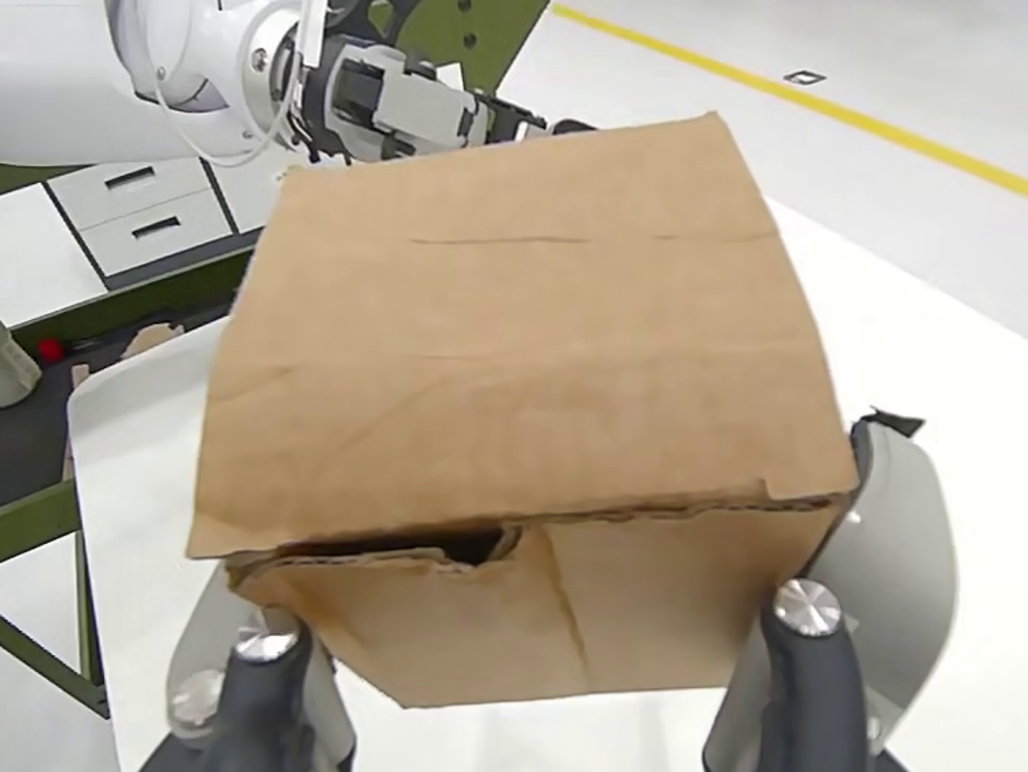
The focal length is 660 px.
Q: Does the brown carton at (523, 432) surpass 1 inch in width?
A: yes
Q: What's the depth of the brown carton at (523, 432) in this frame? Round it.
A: 9 centimeters
